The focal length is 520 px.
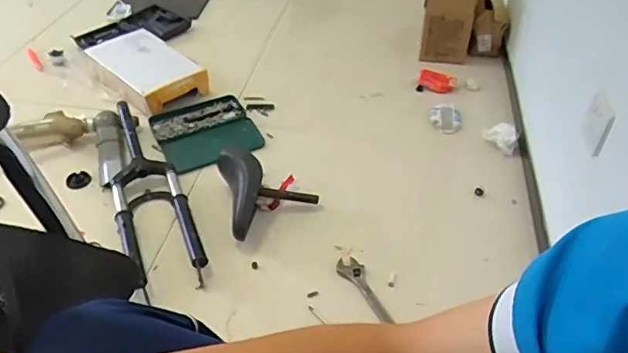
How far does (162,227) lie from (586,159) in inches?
34.45

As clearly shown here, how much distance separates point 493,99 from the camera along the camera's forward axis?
1.424 metres

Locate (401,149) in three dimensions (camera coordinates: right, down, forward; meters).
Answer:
(0.229, -0.069, 1.338)

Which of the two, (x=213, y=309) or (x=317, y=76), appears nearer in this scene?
(x=213, y=309)

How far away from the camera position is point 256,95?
61.94 inches

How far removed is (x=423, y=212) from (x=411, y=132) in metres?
0.308

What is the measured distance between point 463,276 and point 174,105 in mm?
916

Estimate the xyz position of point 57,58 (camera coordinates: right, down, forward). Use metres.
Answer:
(-0.795, -0.365, 1.621)

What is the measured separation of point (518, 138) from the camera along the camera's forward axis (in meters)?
1.279

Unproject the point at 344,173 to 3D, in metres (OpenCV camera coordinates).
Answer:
(0.072, -0.007, 1.234)

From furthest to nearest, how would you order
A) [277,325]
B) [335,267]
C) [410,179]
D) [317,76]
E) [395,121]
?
[317,76], [395,121], [410,179], [335,267], [277,325]

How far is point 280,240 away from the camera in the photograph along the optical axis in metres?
1.113

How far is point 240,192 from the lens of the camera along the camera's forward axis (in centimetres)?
110.6

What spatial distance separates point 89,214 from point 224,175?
30.9cm

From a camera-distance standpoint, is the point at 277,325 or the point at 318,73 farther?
the point at 318,73

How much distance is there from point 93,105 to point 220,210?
2.152ft

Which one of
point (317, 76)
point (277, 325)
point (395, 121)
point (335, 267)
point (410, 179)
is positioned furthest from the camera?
point (317, 76)

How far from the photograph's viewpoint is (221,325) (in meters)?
0.941

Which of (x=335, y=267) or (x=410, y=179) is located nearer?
(x=335, y=267)

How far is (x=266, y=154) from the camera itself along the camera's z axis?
51.63 inches

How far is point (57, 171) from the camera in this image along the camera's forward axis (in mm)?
1317

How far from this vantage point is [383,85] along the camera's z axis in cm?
154.6

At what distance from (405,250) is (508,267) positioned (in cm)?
20.6
